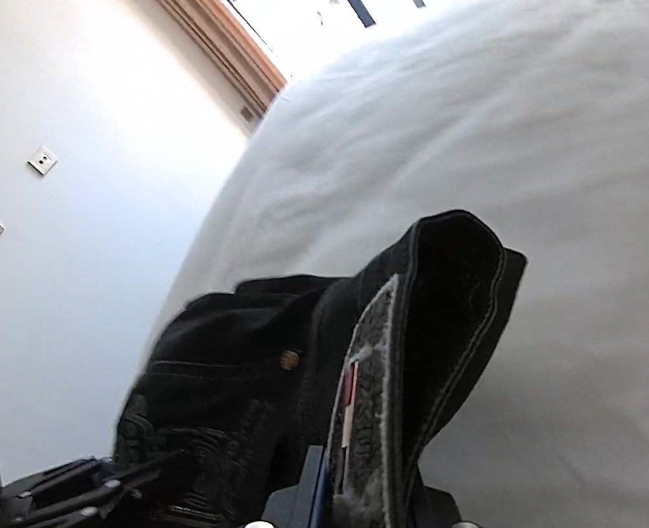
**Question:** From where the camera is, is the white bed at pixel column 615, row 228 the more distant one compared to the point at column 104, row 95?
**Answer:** no

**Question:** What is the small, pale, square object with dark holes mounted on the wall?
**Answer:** An electrical wall outlet

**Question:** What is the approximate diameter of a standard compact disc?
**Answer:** About 12 centimetres

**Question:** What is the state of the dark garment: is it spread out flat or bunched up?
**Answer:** The dark garment is bunched up.

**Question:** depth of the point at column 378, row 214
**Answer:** Somewhere near 0.417 m.

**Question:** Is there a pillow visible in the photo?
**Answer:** No, there is no pillow visible in the photo.

